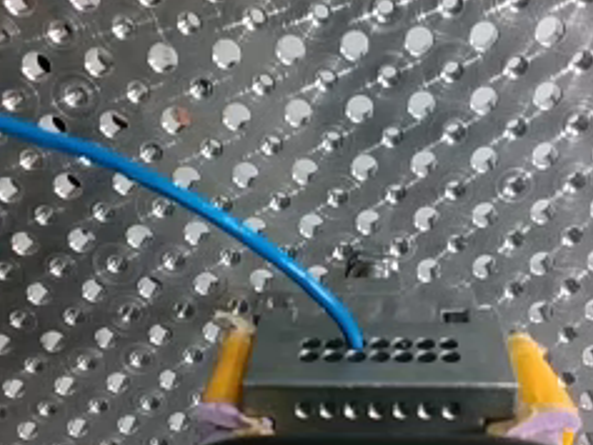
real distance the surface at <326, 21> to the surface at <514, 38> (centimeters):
5.8
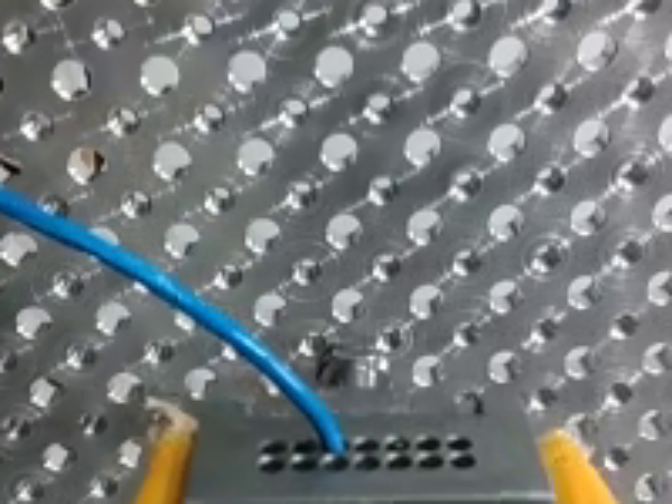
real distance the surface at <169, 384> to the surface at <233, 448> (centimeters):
14.7
